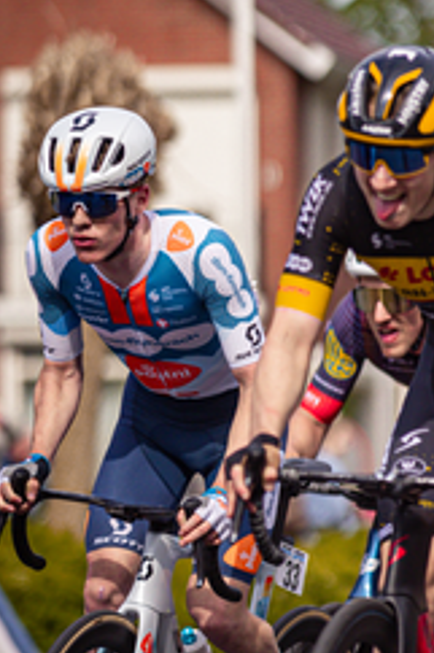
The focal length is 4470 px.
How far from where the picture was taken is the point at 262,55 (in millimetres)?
66818

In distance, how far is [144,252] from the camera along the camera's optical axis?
13697 millimetres

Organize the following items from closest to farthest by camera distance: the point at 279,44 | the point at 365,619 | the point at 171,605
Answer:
the point at 365,619
the point at 171,605
the point at 279,44

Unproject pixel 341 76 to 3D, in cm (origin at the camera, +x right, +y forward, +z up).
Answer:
(199, 7160, 400)

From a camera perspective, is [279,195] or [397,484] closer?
[397,484]

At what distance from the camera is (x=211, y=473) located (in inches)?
567

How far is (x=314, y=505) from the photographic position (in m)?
37.5

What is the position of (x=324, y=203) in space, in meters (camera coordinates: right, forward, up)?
(0.28, 11.76, 0.32)

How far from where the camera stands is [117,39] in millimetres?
68248

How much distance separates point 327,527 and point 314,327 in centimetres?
2624

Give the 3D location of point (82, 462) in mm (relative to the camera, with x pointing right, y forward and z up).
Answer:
(-877, 29123, -886)

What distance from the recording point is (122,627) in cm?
1276

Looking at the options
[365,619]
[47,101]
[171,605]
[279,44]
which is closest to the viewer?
[365,619]

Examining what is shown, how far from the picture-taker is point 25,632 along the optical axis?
80.3ft

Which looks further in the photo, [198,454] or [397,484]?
[198,454]

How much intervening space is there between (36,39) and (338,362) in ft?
180

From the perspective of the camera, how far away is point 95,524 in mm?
13520

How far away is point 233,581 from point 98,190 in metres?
1.22

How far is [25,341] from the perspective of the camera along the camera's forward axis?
6809 centimetres

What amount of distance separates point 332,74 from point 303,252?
5789cm

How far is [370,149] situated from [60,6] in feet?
190

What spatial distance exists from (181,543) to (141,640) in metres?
0.43
